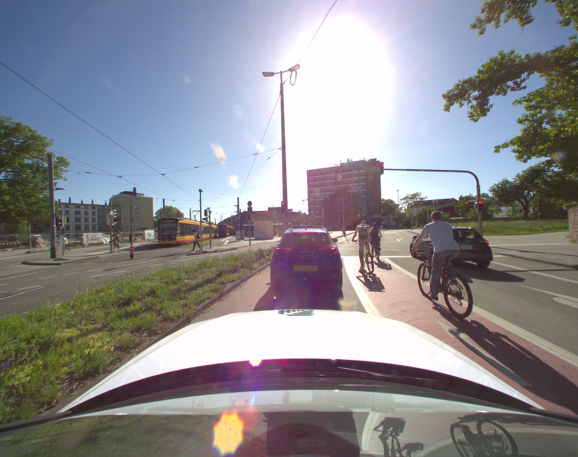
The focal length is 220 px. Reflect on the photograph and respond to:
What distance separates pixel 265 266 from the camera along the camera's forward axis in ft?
27.4

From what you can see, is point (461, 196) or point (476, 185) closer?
point (476, 185)

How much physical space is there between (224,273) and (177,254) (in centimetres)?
1197

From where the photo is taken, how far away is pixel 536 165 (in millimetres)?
12198

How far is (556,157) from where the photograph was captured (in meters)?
11.6

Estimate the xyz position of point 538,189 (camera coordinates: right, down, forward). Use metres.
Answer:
(14.79, -2.26, 13.01)

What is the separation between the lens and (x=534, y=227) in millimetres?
25166

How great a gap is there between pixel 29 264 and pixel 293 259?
17501 millimetres

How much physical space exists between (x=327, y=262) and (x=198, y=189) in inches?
549

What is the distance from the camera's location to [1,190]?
98.4 feet

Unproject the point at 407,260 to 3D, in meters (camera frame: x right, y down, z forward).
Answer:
(5.04, 1.46, 9.49)

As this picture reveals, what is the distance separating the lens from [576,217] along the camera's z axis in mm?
14181

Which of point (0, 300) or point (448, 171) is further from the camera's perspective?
point (448, 171)

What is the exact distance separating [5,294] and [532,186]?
78.8 feet

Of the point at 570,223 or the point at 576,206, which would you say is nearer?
the point at 576,206

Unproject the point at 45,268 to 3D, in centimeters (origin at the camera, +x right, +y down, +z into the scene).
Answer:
(-1287, 209, 1122)

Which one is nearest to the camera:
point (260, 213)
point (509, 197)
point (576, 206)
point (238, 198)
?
point (576, 206)

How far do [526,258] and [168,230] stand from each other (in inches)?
1194

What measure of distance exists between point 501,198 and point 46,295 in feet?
200

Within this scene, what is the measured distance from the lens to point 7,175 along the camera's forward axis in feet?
121

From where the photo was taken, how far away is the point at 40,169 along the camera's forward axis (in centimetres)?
3740

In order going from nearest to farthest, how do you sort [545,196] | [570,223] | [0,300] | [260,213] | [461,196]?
[0,300]
[545,196]
[570,223]
[260,213]
[461,196]

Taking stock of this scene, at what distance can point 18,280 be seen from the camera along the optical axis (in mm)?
8086
